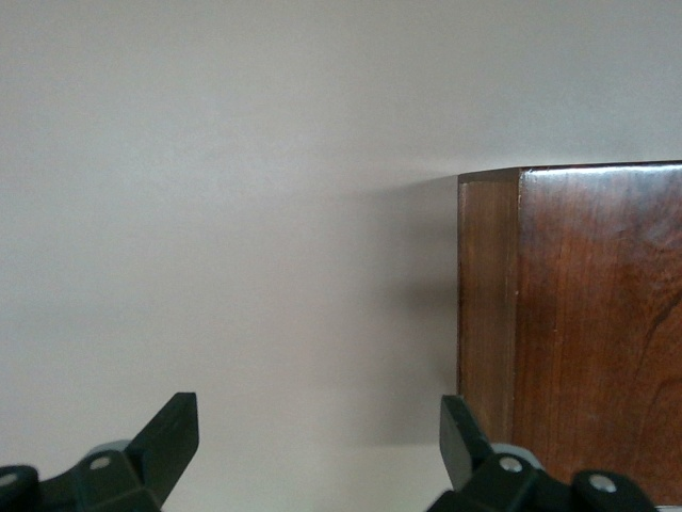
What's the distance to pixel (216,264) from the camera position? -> Looks like 597 mm.
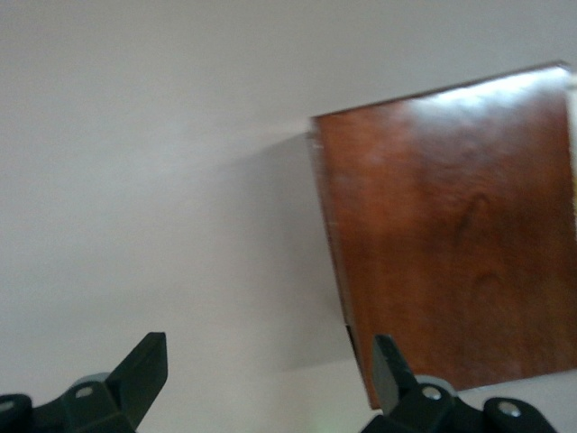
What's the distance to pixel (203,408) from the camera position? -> Looks like 654 mm.
